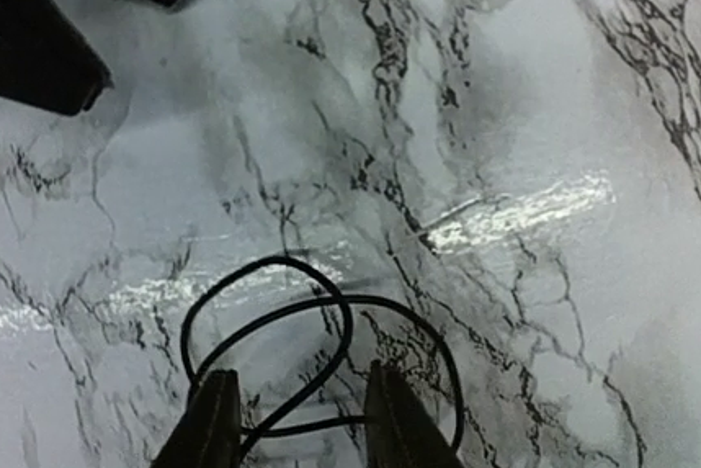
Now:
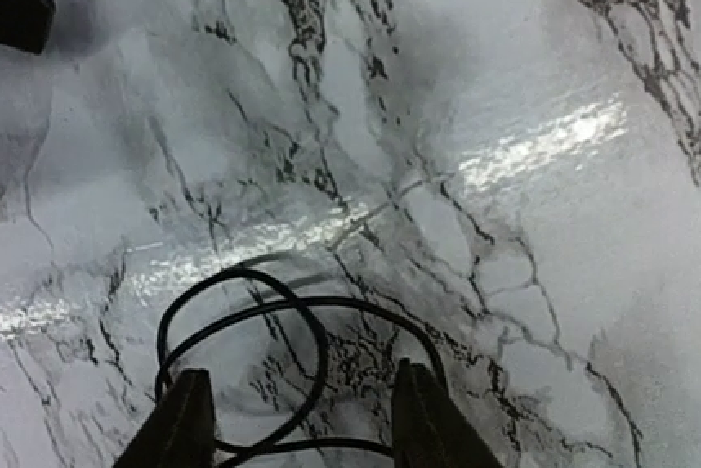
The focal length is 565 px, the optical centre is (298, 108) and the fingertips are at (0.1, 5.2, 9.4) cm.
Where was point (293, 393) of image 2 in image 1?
[340, 386]
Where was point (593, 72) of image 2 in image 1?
[630, 122]
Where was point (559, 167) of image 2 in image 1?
[596, 199]
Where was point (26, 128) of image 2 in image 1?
[103, 112]
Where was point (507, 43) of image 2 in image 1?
[561, 89]
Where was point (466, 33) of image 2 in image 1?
[528, 76]
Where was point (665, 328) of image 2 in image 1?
[673, 351]
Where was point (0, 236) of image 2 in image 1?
[58, 213]
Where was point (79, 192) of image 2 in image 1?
[151, 179]
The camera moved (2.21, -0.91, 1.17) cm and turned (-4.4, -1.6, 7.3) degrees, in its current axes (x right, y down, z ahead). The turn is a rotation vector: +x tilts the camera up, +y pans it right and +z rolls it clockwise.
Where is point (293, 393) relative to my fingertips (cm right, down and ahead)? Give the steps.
Same point in image 1: (340, 386)
Lens distortion: large, but it mostly cancels out here
With the camera's turn undone = (340, 386) rotated by (4.4, 1.6, -7.3) degrees = (385, 327)
Shift in x = 385 - 293 = 92 px
Pixels from centre = 385 - 298 = 87 px
Depth = (focal length · move right - pixels from centre · move ahead) / shift = (565 · 2.21 - 87 · 1.17) / 92 = (1248.65 - 101.79) / 92 = 1146.86 / 92 = 12.5 cm
Right of the camera ≈ -0.1 cm
Down from the camera ≈ 6.9 cm
From the fingertips = (right, down, depth) - fingertips = (-0.1, 6.9, 12.5) - (0.1, 5.2, 9.4) = (-0.2, 1.7, 3.1) cm
Between the fingers? no
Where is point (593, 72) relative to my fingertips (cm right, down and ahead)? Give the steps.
Same point in image 1: (630, 122)
Lens distortion: too large to triangulate
Depth ≈ 10.9 cm
Right of the camera ≈ 6.3 cm
Down from the camera ≈ -0.8 cm
From the fingertips = (right, down, depth) - fingertips = (6.3, -0.8, 10.9) - (0.1, 5.2, 9.4) = (6.2, -6.0, 1.5) cm
Between the fingers? no
